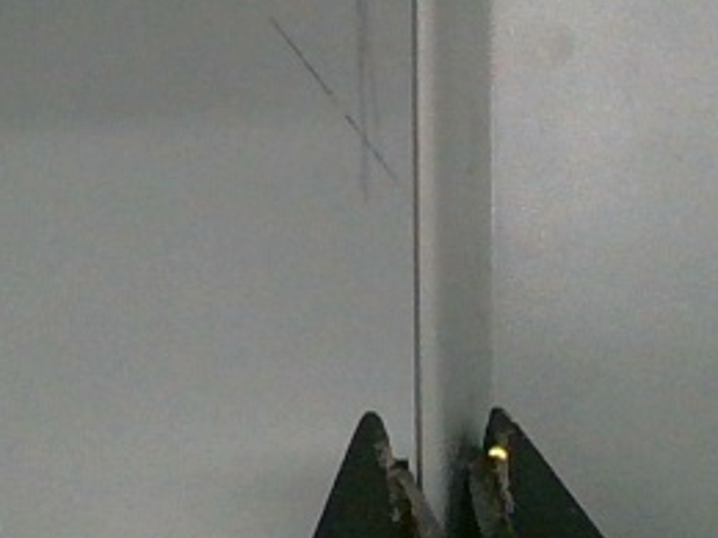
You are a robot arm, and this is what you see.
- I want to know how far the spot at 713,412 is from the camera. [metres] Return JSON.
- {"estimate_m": 0.107}
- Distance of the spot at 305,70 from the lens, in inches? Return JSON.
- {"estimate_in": 42.4}
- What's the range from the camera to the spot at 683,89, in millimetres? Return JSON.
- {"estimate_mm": 114}
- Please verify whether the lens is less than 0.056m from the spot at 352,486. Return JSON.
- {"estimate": false}
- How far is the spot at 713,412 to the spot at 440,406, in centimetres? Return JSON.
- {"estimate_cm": 3.2}
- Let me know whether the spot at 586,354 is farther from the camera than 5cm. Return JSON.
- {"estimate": true}
